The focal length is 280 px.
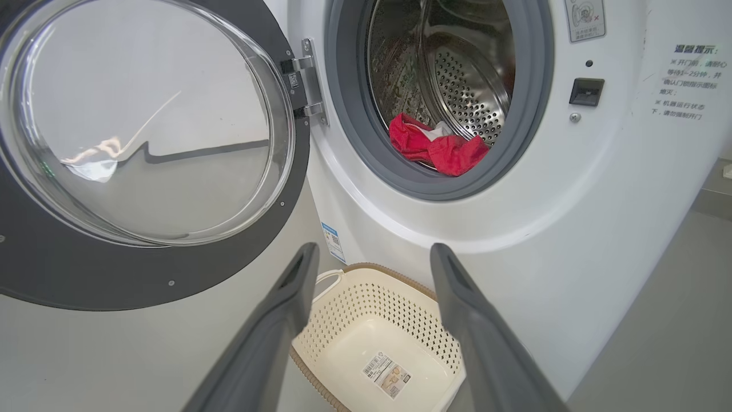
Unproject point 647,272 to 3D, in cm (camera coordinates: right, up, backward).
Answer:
(24.4, -5.8, -23.0)

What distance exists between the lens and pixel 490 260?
0.354 m

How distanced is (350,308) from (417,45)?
0.585m

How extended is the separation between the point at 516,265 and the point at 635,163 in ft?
0.536

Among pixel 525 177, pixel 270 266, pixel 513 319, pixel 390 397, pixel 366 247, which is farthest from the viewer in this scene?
pixel 270 266

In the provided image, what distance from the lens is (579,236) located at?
10.28 inches

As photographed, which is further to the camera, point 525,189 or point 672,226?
point 525,189

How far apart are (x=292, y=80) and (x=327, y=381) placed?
518 mm

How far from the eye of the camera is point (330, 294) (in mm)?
532

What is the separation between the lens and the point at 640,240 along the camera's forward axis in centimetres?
22.5

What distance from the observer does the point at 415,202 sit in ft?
1.450

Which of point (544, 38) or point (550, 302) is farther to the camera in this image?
point (550, 302)

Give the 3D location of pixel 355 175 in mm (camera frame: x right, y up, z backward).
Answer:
(-15, 54, -522)

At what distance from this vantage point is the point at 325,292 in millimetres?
517

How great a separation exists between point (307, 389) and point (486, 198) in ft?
1.458

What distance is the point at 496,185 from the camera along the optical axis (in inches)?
12.78

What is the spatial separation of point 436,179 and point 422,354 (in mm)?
326

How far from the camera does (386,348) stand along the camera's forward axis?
20.74 inches

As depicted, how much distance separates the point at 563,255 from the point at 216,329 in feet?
2.208

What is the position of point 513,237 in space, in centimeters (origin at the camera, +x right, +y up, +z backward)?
(17.3, -3.8, -32.0)

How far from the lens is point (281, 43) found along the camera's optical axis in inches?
16.92

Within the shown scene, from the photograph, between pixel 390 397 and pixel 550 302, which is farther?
pixel 390 397

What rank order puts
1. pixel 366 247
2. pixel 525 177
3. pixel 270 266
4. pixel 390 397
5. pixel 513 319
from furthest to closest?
pixel 270 266
pixel 366 247
pixel 390 397
pixel 513 319
pixel 525 177
